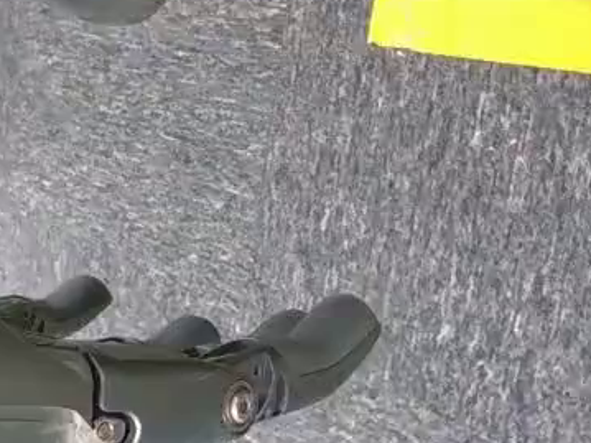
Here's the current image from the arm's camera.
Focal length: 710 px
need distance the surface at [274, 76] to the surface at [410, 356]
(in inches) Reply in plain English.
The real-world distance between the surface at [274, 76] and the surface at [410, 356] is approximately 12.5 in.
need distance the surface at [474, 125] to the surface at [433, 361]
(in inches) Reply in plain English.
The real-world distance between the surface at [474, 125] and the surface at [433, 361] is approximately 8.7 in.
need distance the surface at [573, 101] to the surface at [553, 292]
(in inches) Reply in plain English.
The real-world distance between the surface at [573, 101] and the surface at [553, 292] is approximately 6.1 in.
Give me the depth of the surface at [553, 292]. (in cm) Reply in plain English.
The surface at [553, 292] sits 62.8 cm from the camera.
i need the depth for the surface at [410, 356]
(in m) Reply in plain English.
Relative to the camera, the surface at [410, 356] sits at a depth of 0.711 m.
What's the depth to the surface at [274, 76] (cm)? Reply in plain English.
In this image, the depth of the surface at [274, 76] is roughly 77.0 cm.
